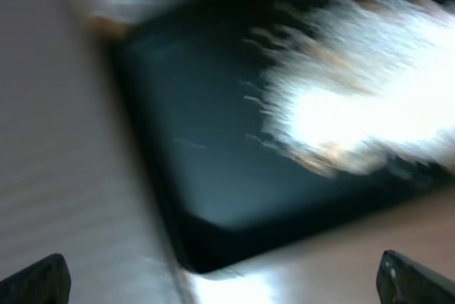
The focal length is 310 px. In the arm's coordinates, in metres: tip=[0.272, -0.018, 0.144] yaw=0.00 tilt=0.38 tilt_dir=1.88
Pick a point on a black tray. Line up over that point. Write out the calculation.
Black tray: at (244, 201)
Going straight down, the gripper lands at: (240, 197)
Offset right in the image ≈ 0.002 m
Offset up in the image ≈ -0.003 m
Image right, in the arm's axes = (cos(yaw), sin(yaw)) = (cos(0.00), sin(0.00)) = (1.000, 0.000)
Image up, in the arm's axes = (-sin(yaw), cos(yaw)) = (0.000, 1.000)
Move = offset right × image right + offset up × image up = 0.002 × (1.000, 0.000) + (-0.003) × (0.000, 1.000) = (0.002, -0.003) m
New position = tip + move = (0.272, -0.018) + (0.002, -0.003) = (0.274, -0.021) m
Distance to move = √(0.002² + (-0.003)²) = 0.004 m
Lined up before moving (within 0.02 m)? 0.004 < 0.02, so yes
